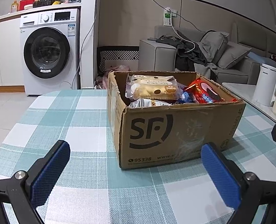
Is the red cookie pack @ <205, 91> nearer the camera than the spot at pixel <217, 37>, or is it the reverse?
the red cookie pack @ <205, 91>

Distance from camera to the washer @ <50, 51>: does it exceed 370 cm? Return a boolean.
false

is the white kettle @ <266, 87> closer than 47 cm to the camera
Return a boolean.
false

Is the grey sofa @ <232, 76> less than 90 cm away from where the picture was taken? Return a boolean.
false

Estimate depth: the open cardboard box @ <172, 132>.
24.6 cm

